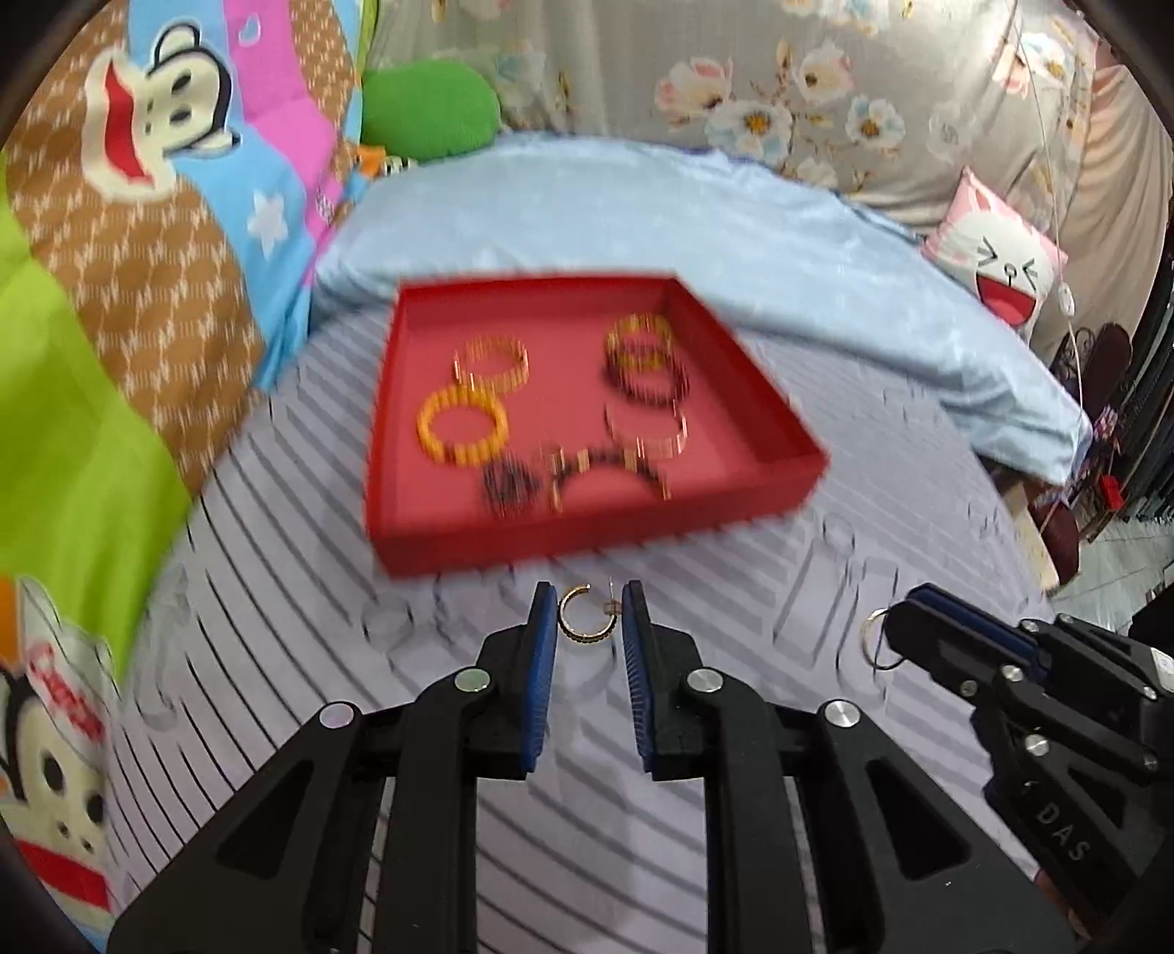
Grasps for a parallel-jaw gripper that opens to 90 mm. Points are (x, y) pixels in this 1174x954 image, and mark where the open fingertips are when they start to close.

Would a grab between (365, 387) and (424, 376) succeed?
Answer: Yes

